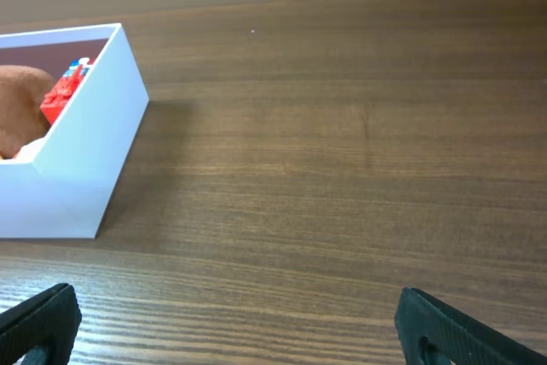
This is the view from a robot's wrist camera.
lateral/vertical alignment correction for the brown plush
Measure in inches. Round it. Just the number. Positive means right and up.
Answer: (-8, 1)
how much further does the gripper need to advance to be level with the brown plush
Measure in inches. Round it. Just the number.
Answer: 9
